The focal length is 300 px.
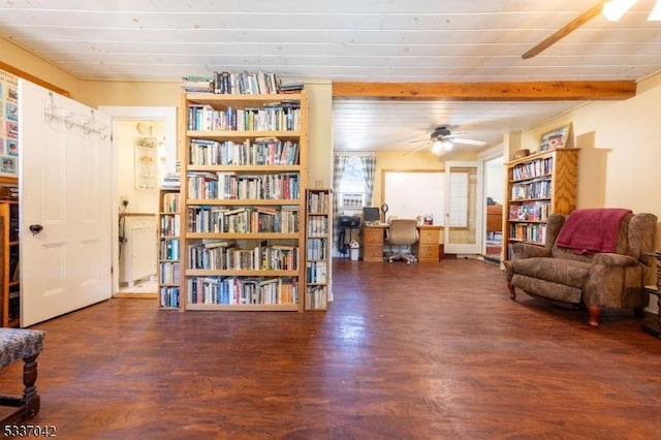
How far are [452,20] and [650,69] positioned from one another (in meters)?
2.24

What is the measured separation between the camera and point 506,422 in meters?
1.38

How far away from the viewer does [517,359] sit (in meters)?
1.97

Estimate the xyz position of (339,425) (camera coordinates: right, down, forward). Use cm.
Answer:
(4, 92, 136)

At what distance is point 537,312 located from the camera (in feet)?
9.55

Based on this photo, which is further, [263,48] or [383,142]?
[383,142]

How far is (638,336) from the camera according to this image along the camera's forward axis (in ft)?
7.77

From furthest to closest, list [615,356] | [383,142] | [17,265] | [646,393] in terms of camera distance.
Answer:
[383,142], [17,265], [615,356], [646,393]

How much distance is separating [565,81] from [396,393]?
3.45m

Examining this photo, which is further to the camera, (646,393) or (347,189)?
(347,189)

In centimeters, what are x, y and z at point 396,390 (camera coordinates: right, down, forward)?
(35, 91, 162)

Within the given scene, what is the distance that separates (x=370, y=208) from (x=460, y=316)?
366 centimetres

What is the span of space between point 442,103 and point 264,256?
109 inches

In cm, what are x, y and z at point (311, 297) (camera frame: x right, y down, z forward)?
(-18, 75, 293)

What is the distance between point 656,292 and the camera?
7.67 feet

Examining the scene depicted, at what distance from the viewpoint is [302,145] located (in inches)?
111

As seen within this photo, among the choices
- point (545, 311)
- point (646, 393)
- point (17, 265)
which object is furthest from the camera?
point (545, 311)

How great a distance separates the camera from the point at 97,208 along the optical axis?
2982 mm

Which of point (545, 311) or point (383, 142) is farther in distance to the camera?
point (383, 142)

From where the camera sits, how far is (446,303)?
321 cm

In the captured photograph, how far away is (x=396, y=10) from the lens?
205 cm

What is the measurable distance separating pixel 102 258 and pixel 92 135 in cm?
121

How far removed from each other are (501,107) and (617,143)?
125cm
